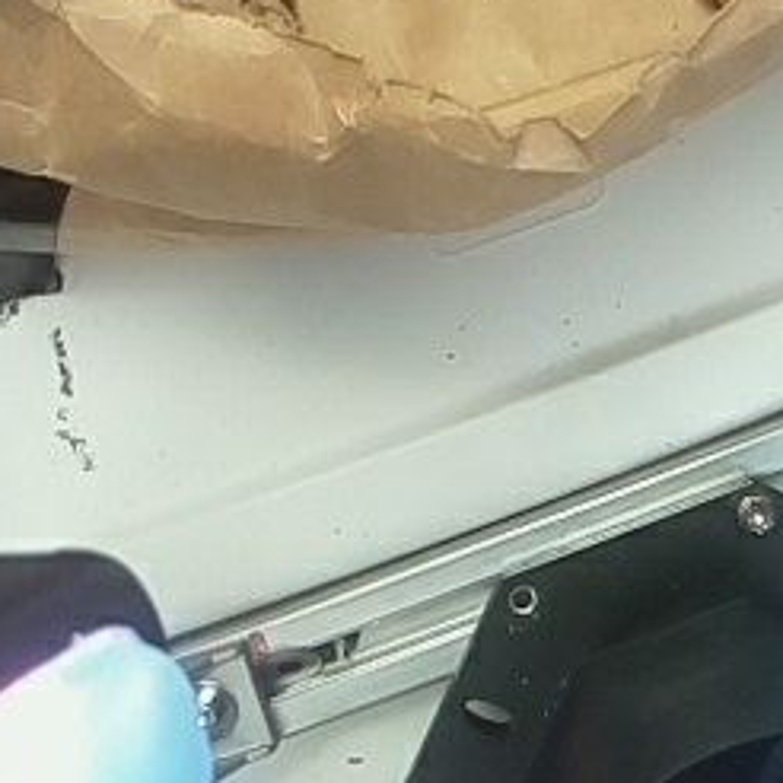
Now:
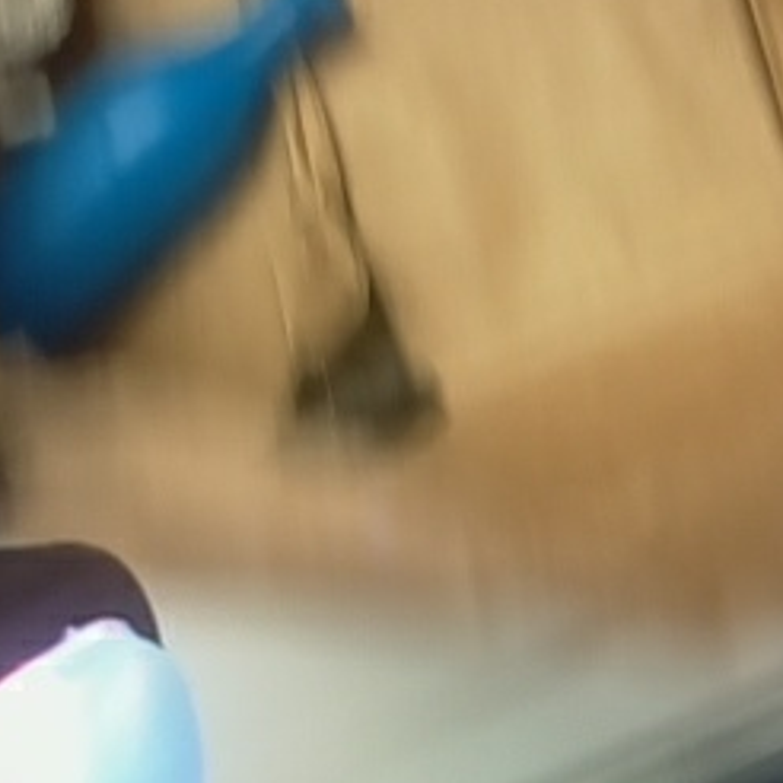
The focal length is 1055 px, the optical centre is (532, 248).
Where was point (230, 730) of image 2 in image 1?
[157, 484]
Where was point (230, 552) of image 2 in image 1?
[123, 92]
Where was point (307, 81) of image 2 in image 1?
out of view
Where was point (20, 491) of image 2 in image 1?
out of view
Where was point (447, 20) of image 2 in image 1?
out of view
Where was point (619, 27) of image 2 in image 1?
out of view
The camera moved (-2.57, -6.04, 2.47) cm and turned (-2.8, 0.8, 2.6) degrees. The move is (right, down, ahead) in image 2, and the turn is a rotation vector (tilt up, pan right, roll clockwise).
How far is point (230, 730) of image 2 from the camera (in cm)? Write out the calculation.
Match in image 1: (157, 484)
Lens distortion: too large to triangulate
Depth by eye ≈ 23.8 cm
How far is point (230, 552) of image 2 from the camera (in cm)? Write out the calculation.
Match in image 1: (123, 92)
Lens distortion: small
Corrected for the turn = (123, 92) rotated by (2.8, -0.8, -2.6) degrees = (95, 57)
Shift in y = 57 − 552 = -495 px
Pixels from centre = 57 − 248 = -191 px
Depth = (focal length × move down − pixels from centre × move ahead) / shift = (1055 × (-6.04) − (-191) × 2.47) / (-495) = (-6372.2 − (-471.77)) / (-495) = -5900.43 / (-495) = 11.9 cm
